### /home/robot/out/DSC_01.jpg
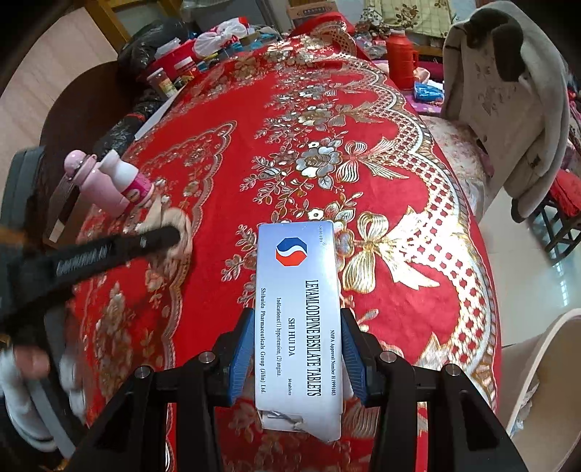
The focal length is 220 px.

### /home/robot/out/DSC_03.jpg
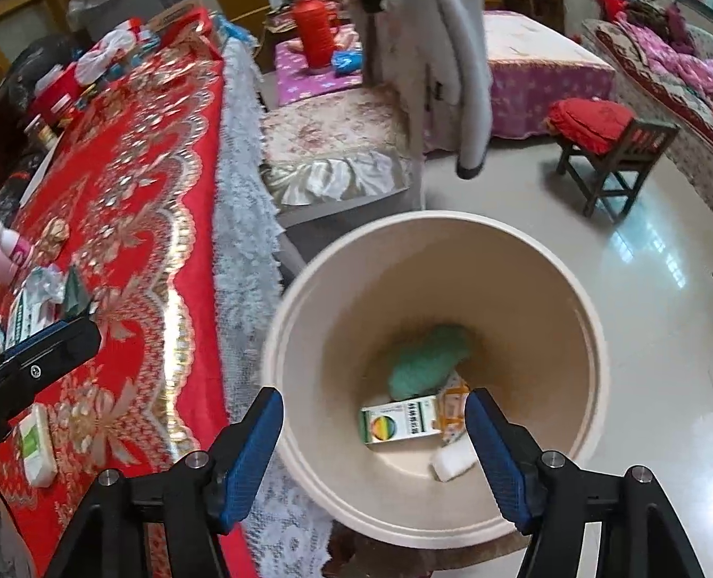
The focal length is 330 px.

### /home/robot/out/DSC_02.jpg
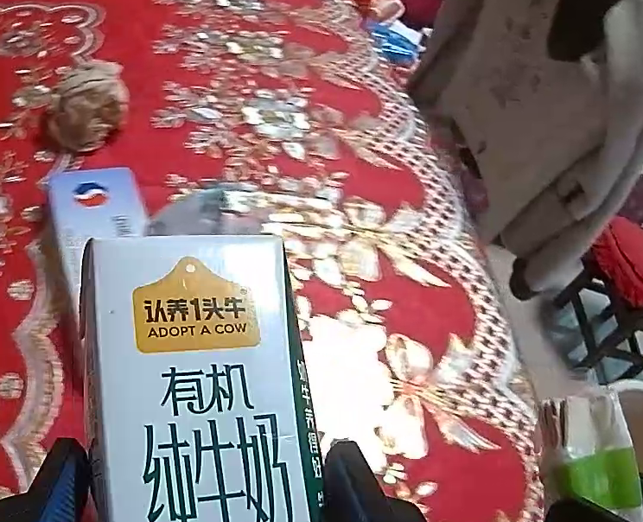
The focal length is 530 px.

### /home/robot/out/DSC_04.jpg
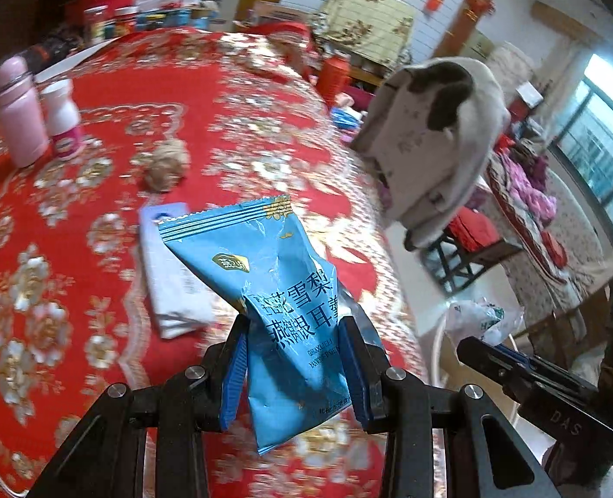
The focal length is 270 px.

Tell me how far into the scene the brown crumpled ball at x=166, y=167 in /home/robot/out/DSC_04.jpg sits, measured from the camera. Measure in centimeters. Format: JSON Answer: {"result_cm": 24.7}
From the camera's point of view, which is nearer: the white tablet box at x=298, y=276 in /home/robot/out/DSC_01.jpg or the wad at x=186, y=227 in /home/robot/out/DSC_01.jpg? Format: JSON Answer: {"result": "white tablet box"}
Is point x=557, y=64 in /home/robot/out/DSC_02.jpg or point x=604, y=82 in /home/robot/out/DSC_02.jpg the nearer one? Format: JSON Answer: {"result": "point x=604, y=82 in /home/robot/out/DSC_02.jpg"}
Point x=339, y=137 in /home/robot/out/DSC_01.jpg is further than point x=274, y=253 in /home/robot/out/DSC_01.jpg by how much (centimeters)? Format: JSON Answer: {"result_cm": 10.1}
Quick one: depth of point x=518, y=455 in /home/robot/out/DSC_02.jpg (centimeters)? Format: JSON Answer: {"result_cm": 26.5}
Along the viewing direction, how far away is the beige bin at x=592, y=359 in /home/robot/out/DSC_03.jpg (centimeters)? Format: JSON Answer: {"result_cm": 20.2}
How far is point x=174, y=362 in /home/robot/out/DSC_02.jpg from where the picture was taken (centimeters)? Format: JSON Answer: {"result_cm": 10.4}
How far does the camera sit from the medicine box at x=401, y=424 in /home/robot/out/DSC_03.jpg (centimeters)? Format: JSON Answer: {"result_cm": 40.1}
